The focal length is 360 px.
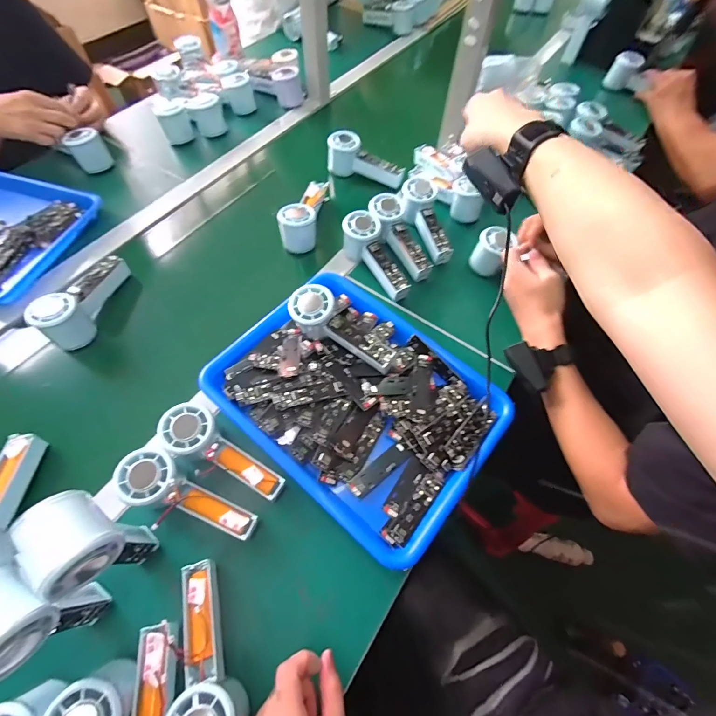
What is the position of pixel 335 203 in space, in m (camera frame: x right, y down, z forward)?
(-0.048, -0.329, 0.771)

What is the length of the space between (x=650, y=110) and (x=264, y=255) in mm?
1006

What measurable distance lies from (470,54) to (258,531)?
78.5 cm

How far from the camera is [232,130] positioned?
0.808 metres

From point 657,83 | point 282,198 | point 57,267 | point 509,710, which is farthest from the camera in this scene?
point 282,198

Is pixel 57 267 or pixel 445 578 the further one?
pixel 57 267

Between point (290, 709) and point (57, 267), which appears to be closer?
point (290, 709)

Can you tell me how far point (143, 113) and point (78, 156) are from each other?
0.602 ft

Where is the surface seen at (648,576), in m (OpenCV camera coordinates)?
(0.768, 0.578, 0.955)

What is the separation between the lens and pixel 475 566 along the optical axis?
1024mm

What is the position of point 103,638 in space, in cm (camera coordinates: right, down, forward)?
(-25.6, 28.2, 36.4)

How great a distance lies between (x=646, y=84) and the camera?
35.10 inches

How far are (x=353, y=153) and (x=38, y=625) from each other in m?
0.756

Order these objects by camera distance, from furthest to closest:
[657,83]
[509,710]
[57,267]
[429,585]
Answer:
[657,83] → [57,267] → [429,585] → [509,710]

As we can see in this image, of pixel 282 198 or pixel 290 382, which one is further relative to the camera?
pixel 282 198

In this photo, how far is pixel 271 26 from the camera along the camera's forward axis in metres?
1.006

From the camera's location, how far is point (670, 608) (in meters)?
0.920

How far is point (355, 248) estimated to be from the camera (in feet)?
1.954

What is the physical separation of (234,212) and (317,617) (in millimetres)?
805

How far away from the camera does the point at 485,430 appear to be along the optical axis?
17.65 inches

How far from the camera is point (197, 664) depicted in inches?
12.66

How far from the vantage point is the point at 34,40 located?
0.769 m

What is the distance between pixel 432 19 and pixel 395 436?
49.22 inches
